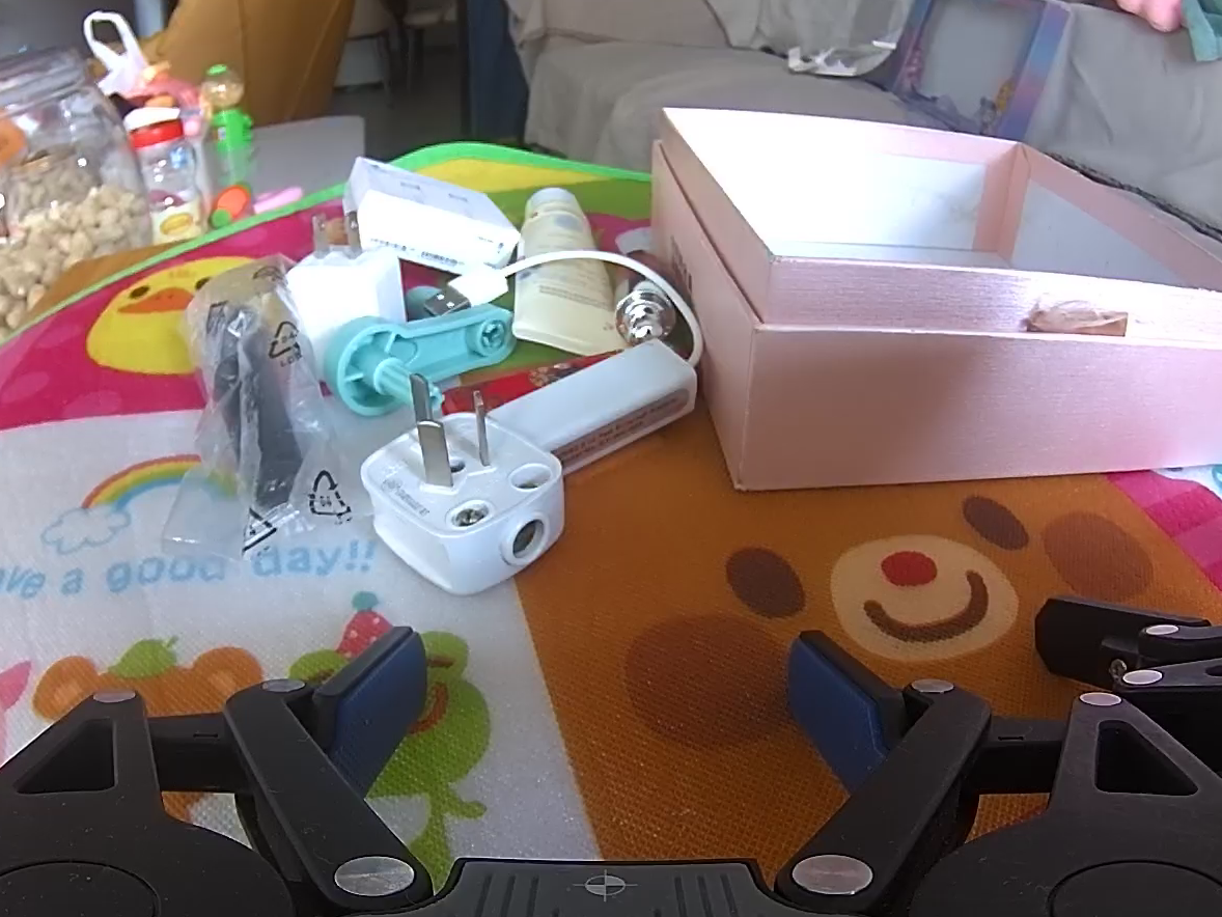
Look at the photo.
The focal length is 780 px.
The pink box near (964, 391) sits 20.0 cm from the camera.
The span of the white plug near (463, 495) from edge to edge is 4.9 cm.
